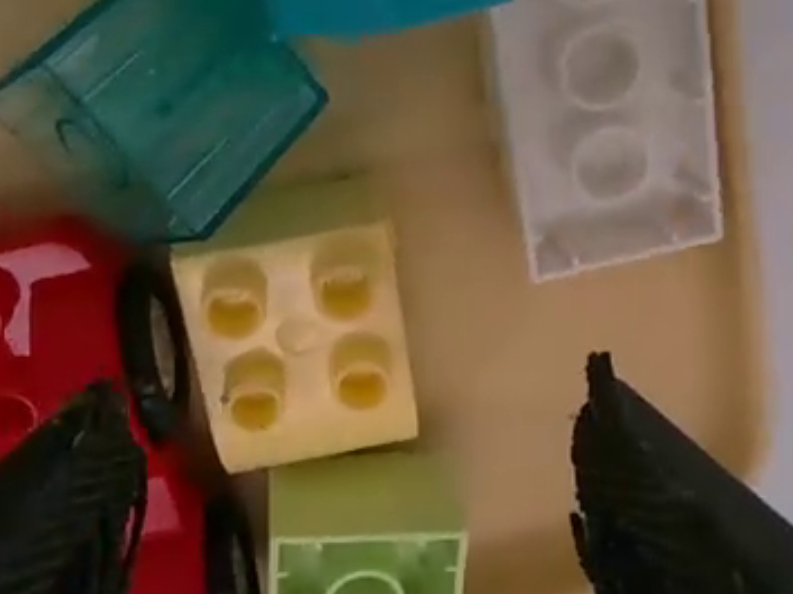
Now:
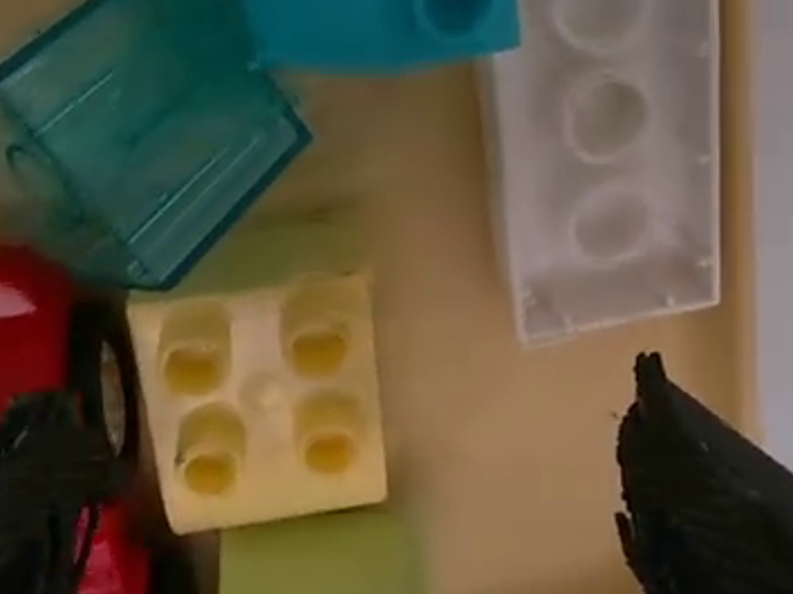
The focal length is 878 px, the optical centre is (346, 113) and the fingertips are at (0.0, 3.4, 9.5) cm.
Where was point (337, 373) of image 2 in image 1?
[365, 316]
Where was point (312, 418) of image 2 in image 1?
[344, 358]
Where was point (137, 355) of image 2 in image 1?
[182, 304]
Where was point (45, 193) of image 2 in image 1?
[92, 162]
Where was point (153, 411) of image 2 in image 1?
[199, 356]
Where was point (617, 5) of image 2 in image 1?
out of view
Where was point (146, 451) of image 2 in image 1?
[195, 399]
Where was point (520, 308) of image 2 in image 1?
[532, 251]
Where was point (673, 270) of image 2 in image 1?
[675, 207]
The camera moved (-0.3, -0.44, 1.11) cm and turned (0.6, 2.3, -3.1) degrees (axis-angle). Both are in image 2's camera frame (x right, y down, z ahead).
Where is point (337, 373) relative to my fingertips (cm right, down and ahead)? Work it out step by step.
Match in image 1: (365, 316)
Lens distortion: small
Without the rotation = (365, 316) rotated by (-0.6, -2.3, 3.1) degrees = (318, 326)
Shift in y = 326 - 373 = -47 px
Pixels from centre = 326 - 113 = 213 px
Depth = (focal length * move down - pixels from centre * move ahead) / shift = (878 * (-0.44) - 213 * 1.11) / (-47) = (-386.32 - 236.43) / (-47) = -622.75 / (-47) = 13.2 cm
Right of the camera = (x - centre x) * depth / focal length = (337 - 346) * 13.2 / 878 = -0.1 cm
Down from the camera = (y - centre y) * depth / focal length = (373 - 113) * 13.2 / 878 = 3.9 cm
From the fingertips = (right, down, depth) - fingertips = (-0.1, 3.9, 13.2) - (0.0, 3.4, 9.5) = (-0.1, 0.5, 3.7) cm
Between the fingers? no
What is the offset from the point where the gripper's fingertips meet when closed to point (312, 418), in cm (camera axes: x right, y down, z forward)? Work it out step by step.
Match in image 1: (344, 358)
Lens distortion: small
Without the rotation = (344, 358) rotated by (-0.6, -2.3, 3.1) degrees = (295, 367)
Shift in y = 367 - 418 = -51 px
Pixels from centre = 367 - 113 = 254 px
Depth = (focal length * move down - pixels from centre * move ahead) / shift = (878 * (-0.44) - 254 * 1.11) / (-51) = (-386.32 - 281.94) / (-51) = -668.26 / (-51) = 13.1 cm
Right of the camera = (x - centre x) * depth / focal length = (312 - 346) * 13.1 / 878 = -0.5 cm
Down from the camera = (y - centre y) * depth / focal length = (418 - 113) * 13.1 / 878 = 4.6 cm
From the fingertips = (right, down, depth) - fingertips = (-0.5, 4.6, 13.1) - (0.0, 3.4, 9.5) = (-0.5, 1.2, 3.6) cm
Between the fingers? no
